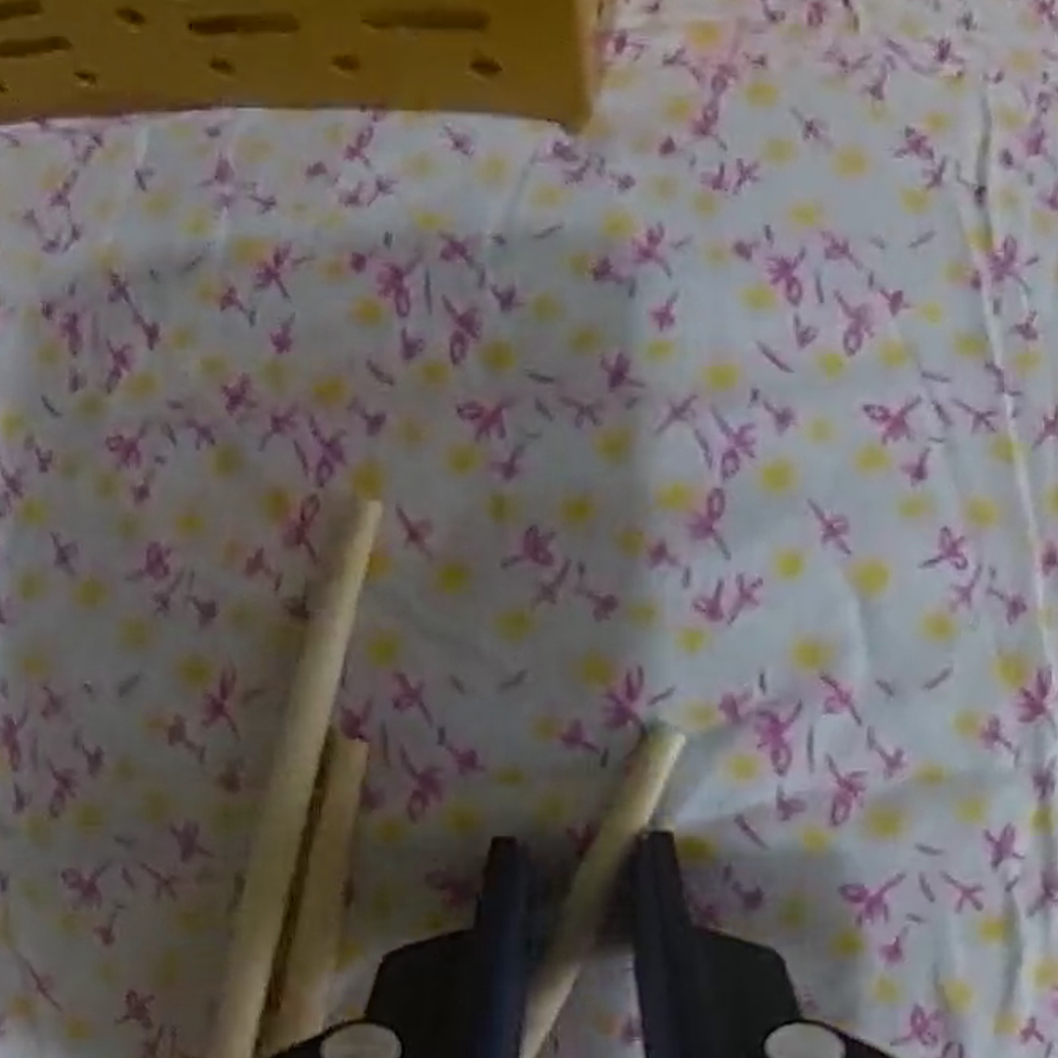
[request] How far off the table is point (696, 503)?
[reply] It's 0.000m up.
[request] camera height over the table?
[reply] The camera is at 0.128m.
